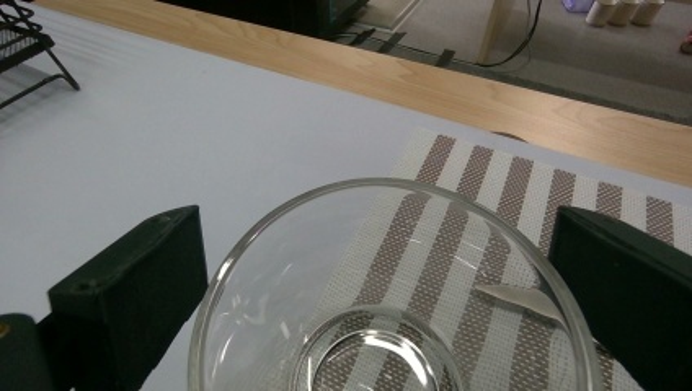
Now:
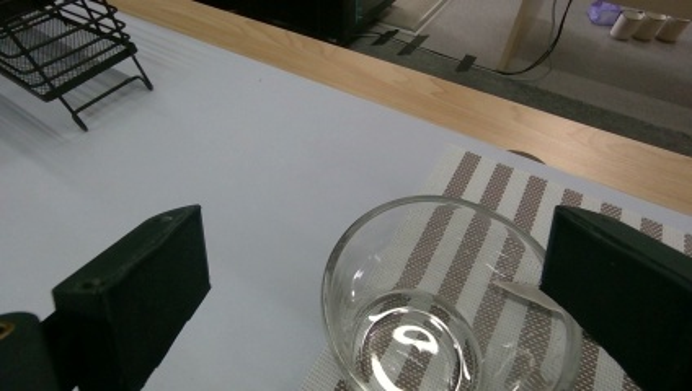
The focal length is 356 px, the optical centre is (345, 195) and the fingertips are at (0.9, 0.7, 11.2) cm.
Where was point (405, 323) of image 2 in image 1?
[368, 348]
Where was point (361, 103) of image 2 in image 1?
[317, 89]
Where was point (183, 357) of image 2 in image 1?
out of view
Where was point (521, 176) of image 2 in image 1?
[503, 158]
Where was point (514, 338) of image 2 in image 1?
[507, 357]
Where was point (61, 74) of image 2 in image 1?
out of view
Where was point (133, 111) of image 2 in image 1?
[53, 114]
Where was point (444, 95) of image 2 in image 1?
[413, 77]
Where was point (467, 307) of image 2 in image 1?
[445, 321]
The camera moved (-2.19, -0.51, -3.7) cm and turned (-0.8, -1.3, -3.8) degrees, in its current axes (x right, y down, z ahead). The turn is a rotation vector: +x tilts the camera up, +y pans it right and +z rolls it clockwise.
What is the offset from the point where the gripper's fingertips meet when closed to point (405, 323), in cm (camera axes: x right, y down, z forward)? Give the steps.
Same point in image 1: (368, 348)
Lens distortion: small
Corrected for the turn = (368, 348) rotated by (0.8, 1.3, 3.8) degrees = (366, 344)
Parallax in x = 366 - 405 = -39 px
Pixels from centre = 366 - 345 = 21 px
Depth = (focal length * move right - pixels from centre * move ahead) / parallax = (356 * (-2.19) - 21 * (-3.7)) / (-39) = (-779.64 - (-77.7)) / (-39) = -701.94 / (-39) = 18.0 cm
Right of the camera = (x - centre x) * depth / focal length = (405 - 345) * 18.0 / 356 = 3.0 cm
Down from the camera = (y - centre y) * depth / focal length = (323 - 195) * 18.0 / 356 = 6.5 cm
Offset = (right, down, depth) - fingertips = (3.0, 6.5, 18.0) - (0.9, 0.7, 11.2) = (2.1, 5.8, 6.8) cm
Would the fingertips close on that exact spot? no
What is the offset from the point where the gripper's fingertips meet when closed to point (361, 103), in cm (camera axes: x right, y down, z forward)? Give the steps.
Same point in image 1: (317, 89)
Lens distortion: small
Corrected for the turn = (317, 89) rotated by (0.8, 1.3, 3.8) degrees = (332, 82)
Parallax in x = 332 - 361 = -29 px
Pixels from centre = 332 - 345 = -13 px
Depth = (focal length * move right - pixels from centre * move ahead) / parallax = (356 * (-2.19) - (-13) * (-3.7)) / (-29) = (-779.64 - 48.1) / (-29) = -827.74 / (-29) = 28.5 cm
Right of the camera = (x - centre x) * depth / focal length = (361 - 345) * 28.5 / 356 = 1.3 cm
Down from the camera = (y - centre y) * depth / focal length = (103 - 195) * 28.5 / 356 = -7.4 cm
Offset = (right, down, depth) - fingertips = (1.3, -7.4, 28.5) - (0.9, 0.7, 11.2) = (0.4, -8.1, 17.3) cm
Would the fingertips close on that exact spot? no
